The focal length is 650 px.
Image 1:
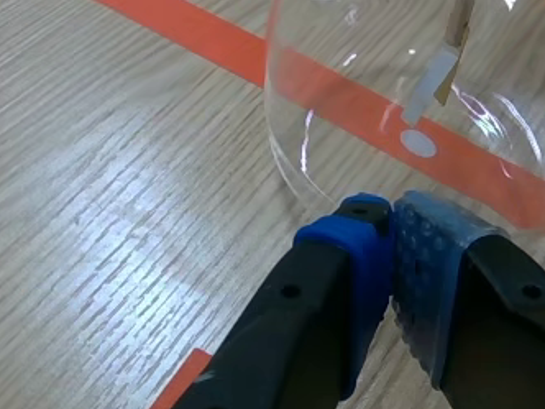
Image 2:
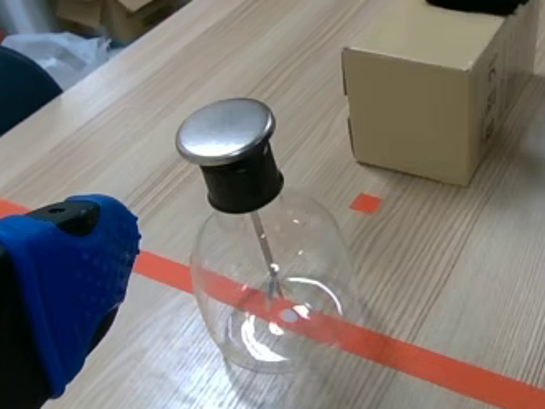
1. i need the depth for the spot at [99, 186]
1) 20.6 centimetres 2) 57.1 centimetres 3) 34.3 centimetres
2
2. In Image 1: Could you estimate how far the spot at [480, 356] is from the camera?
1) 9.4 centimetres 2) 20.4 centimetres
1
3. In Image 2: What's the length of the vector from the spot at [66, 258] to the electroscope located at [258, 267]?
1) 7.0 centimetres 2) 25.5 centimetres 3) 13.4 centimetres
2
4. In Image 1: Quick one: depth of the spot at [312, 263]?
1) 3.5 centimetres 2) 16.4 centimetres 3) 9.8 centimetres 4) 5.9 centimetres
3
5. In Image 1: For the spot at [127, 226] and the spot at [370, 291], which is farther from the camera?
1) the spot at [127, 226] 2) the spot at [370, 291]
1
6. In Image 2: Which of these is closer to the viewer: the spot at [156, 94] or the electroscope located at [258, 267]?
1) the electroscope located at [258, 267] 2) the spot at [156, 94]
1
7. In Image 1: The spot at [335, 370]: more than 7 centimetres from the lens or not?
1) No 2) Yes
2
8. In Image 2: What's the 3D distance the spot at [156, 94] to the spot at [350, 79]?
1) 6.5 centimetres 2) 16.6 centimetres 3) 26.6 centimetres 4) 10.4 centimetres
3
